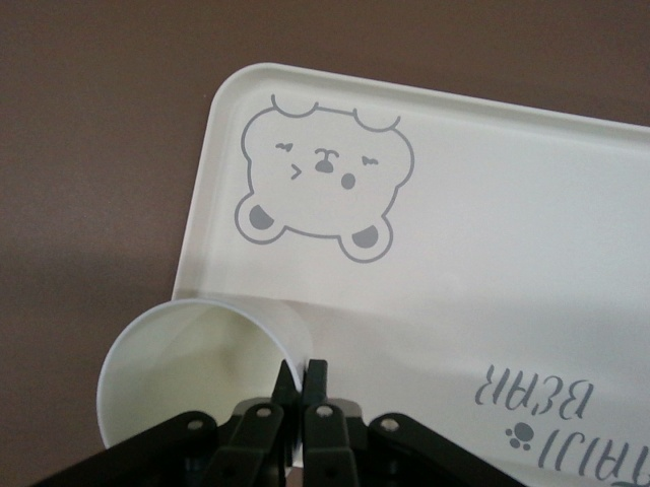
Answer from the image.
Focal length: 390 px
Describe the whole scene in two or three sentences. A white tray printed with an upside-down grey cartoon bear face and some lettering lies on a plain brown surface. A white cup is in the lower left, tipped so that its open mouth is visible. The black jaws of a gripper reach in from the bottom edge, next to the cup.
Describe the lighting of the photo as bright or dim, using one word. Dim
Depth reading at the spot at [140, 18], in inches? 9.7 inches
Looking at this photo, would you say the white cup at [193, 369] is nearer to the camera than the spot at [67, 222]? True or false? True
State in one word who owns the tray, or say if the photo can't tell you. Unknown
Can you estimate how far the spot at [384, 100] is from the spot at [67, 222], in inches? 8.1 inches
